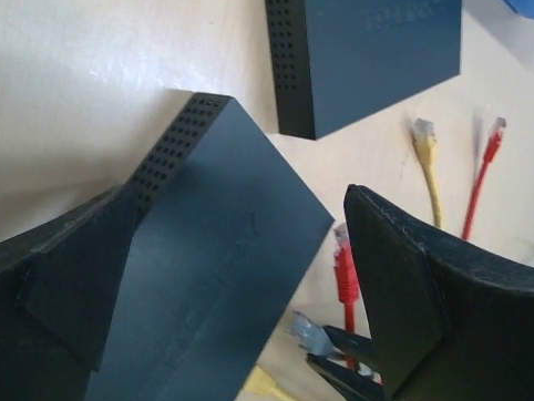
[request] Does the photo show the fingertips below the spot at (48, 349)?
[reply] No.
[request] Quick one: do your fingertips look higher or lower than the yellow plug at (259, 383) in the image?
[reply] In the image, the fingertips appear higher than the yellow plug at (259, 383).
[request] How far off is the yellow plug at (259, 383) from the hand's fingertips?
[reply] My estimate: 0.139 m.
